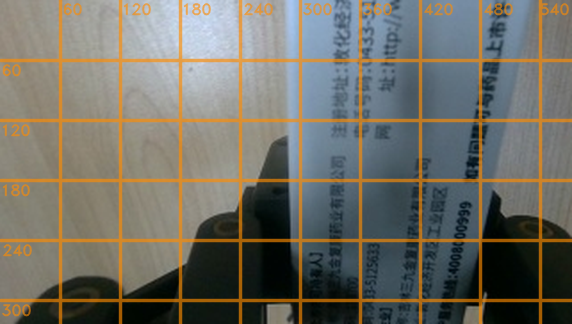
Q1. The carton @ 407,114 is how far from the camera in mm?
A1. around 59 mm

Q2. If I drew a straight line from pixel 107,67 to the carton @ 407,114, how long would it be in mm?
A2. around 127 mm

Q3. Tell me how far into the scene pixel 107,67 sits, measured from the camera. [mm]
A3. around 149 mm

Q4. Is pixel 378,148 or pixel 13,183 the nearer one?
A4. pixel 378,148

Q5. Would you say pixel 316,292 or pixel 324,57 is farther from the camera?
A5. pixel 316,292

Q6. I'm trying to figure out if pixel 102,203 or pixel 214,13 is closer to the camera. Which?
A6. pixel 214,13

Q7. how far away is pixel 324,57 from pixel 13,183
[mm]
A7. around 175 mm

